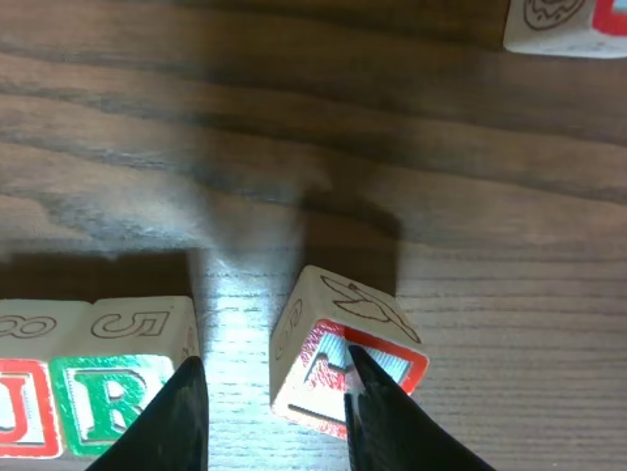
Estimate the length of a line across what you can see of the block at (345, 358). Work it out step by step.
True size ~ 4.0 cm
Opposite edges: (318, 430), (373, 290)
Size in the image = sqrt((373 - 318)**2 + (430 - 290)**2) = 150 px
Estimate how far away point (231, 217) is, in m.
0.119
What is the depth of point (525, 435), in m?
0.141
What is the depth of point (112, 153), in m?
0.114
